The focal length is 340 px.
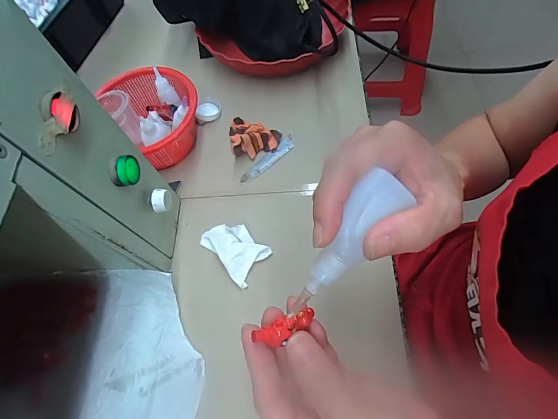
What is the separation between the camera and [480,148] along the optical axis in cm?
31.8

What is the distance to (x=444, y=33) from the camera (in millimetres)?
1275

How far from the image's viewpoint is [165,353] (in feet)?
1.203

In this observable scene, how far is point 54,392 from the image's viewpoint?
0.360 metres

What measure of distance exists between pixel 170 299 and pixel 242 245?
10.2 cm

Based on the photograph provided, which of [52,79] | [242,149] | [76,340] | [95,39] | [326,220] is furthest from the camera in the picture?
[95,39]

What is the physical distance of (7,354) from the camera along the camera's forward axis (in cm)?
38.5

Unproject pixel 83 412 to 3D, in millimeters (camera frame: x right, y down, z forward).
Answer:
(-196, 204, 347)

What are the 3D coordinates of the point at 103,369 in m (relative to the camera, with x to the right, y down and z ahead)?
(-0.185, 0.169, 0.363)

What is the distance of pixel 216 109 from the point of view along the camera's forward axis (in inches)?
20.58

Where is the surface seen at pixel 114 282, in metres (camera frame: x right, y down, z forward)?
(-0.192, 0.085, 0.401)

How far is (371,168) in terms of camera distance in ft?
0.577

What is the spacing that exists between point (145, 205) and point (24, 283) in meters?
0.189

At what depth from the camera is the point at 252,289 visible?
419mm

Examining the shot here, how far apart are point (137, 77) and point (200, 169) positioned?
162mm

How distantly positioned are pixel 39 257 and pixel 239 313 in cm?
22.4

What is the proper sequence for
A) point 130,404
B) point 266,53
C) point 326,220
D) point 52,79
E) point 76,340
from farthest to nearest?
point 266,53 → point 76,340 → point 130,404 → point 52,79 → point 326,220

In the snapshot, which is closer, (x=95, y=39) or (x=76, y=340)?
(x=76, y=340)

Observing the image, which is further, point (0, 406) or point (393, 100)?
point (393, 100)

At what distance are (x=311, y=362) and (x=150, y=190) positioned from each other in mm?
272

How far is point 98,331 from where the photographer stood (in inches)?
15.03

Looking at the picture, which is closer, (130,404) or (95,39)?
(130,404)

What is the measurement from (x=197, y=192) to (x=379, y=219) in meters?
0.339
